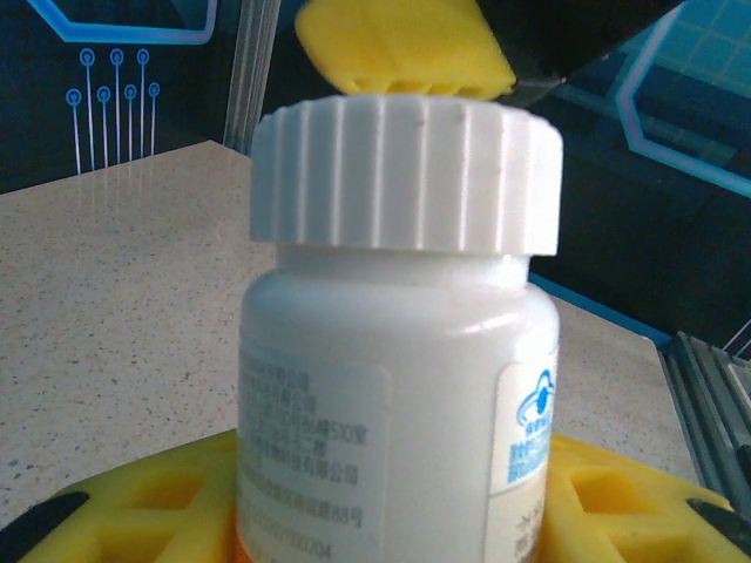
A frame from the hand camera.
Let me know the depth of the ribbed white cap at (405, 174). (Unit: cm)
The camera is 4 centimeters from the ribbed white cap at (405, 174).

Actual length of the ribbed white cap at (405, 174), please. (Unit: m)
0.04 meters or so.

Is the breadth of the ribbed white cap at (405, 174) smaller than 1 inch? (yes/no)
Yes.

